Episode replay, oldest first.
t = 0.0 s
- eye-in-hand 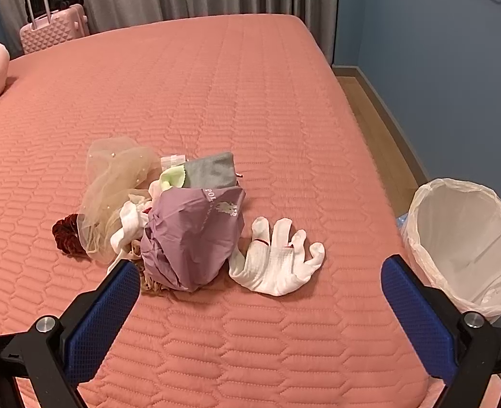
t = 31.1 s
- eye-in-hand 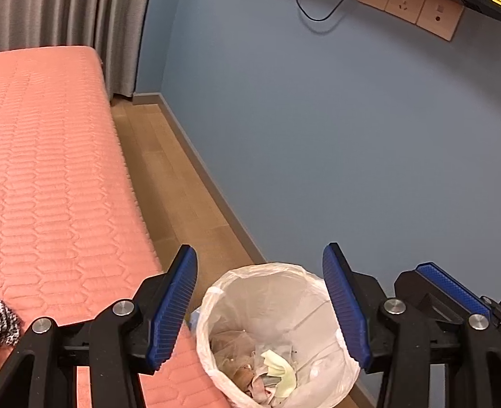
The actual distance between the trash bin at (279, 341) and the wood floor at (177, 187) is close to 95 centimeters.
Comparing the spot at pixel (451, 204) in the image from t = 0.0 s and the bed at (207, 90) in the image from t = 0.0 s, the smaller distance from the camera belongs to the spot at pixel (451, 204) in the image from t = 0.0 s.
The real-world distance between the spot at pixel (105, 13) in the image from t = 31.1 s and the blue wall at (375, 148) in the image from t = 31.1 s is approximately 157 centimeters.
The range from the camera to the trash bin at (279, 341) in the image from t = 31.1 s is 58 centimeters.
